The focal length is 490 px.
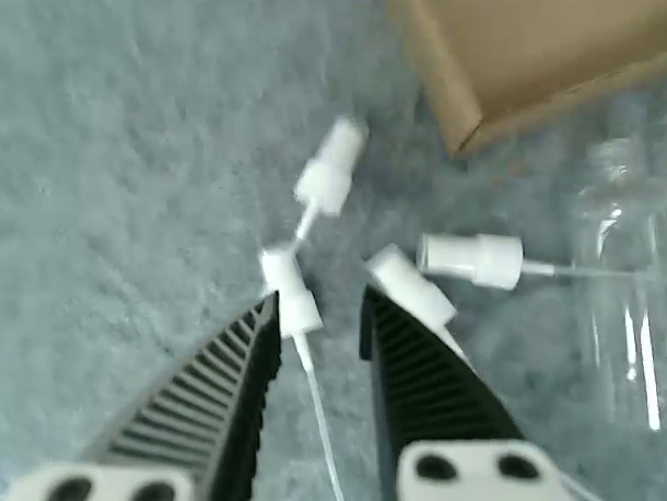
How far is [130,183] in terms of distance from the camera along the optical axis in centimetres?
25.7

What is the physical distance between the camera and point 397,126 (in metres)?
0.24

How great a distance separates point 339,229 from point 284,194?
0.03 m

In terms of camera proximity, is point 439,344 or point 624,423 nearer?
point 439,344

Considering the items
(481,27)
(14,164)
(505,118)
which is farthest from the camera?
(14,164)

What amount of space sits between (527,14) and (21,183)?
275 mm

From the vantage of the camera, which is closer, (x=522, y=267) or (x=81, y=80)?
(x=522, y=267)

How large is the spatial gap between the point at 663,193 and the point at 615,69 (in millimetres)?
71

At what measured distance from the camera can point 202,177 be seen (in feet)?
0.83

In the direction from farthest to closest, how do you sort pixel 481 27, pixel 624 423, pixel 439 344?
1. pixel 481 27
2. pixel 624 423
3. pixel 439 344

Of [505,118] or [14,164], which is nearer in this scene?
[505,118]

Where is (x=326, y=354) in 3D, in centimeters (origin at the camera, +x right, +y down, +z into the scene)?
(-0.3, 5.0, 23.8)

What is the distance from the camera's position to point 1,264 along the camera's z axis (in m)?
0.26

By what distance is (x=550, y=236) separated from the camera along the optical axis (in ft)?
0.76

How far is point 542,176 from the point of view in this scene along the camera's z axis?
233 millimetres

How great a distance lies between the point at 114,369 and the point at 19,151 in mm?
130

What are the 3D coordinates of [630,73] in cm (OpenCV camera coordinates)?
(11.9, -7.1, 20.0)

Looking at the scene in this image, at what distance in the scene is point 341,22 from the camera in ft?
0.83

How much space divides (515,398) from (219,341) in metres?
0.17

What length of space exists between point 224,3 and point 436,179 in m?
0.15

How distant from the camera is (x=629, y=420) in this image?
22.3 cm

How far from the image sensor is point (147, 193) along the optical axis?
25.5 cm

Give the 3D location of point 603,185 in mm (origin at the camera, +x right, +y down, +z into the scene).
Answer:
(124, -30, 229)
